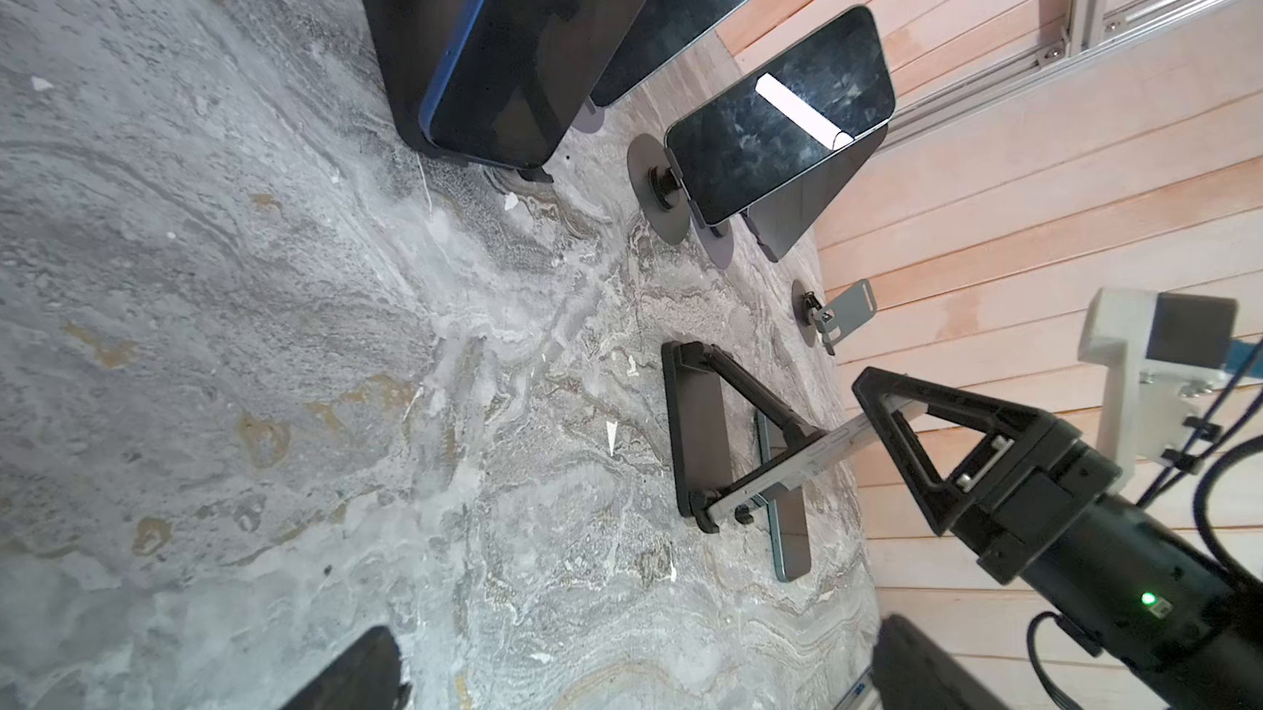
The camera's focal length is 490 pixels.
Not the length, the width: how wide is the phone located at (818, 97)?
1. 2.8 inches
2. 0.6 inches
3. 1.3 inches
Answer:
1.
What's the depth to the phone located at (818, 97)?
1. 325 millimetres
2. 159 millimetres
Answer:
1.
